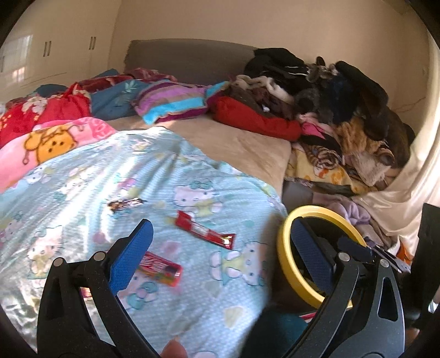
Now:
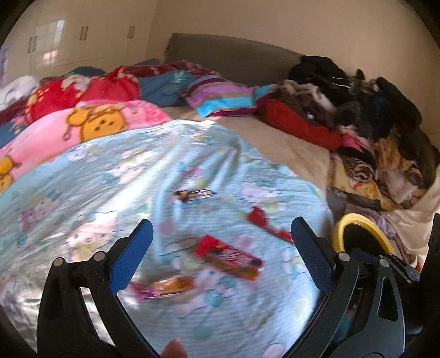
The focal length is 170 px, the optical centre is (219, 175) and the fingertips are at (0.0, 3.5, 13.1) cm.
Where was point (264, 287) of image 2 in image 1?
[188, 293]
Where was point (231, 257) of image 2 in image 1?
[147, 263]
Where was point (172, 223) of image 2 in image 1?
[105, 232]
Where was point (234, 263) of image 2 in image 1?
[150, 269]
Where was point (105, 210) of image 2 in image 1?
[53, 225]
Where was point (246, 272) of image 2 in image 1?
[164, 278]
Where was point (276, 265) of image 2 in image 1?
[204, 270]
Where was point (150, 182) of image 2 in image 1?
[89, 196]
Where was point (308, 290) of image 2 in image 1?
[243, 297]
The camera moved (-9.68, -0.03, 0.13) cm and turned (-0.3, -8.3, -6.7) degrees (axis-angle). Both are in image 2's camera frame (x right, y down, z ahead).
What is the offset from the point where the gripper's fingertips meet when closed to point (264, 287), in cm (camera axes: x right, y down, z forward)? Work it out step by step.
In image 1: (188, 293)
Lens distortion: too large to triangulate
Depth by eye ≈ 19.4 cm
Right of the camera ≈ 6.3 cm
Down from the camera ≈ 15.8 cm
Offset = (right, down, depth) - fingertips = (6.3, 15.8, 19.4) - (0.0, 3.5, 13.1) = (6.3, 12.3, 6.3) cm
Between the fingers? no
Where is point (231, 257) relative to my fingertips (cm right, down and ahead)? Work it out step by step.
In image 1: (147, 263)
Lens distortion: too large to triangulate
Depth by eye ≈ 20.3 cm
Right of the camera ≈ 1.6 cm
Down from the camera ≈ 10.7 cm
Offset = (right, down, depth) - fingertips = (1.6, 10.7, 20.3) - (0.0, 3.5, 13.1) = (1.6, 7.2, 7.2) cm
Between the fingers? no
